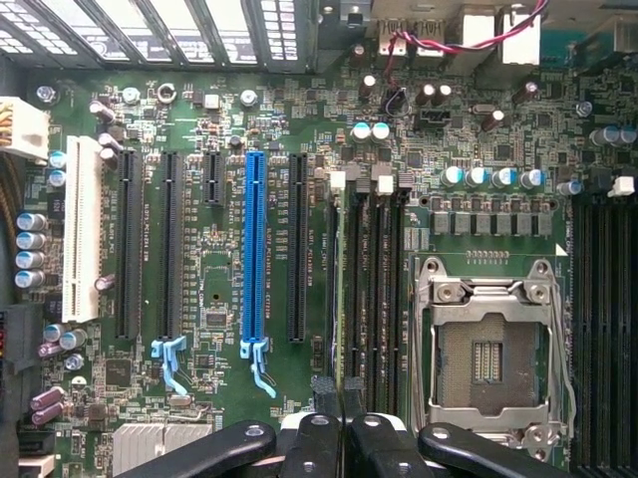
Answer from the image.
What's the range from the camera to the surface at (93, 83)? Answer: approx. 20 cm
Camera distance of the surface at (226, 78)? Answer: approx. 20 cm
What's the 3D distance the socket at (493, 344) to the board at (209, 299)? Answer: approx. 14 cm
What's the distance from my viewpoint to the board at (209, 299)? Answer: approx. 19 cm
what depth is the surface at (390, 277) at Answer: approx. 19 cm
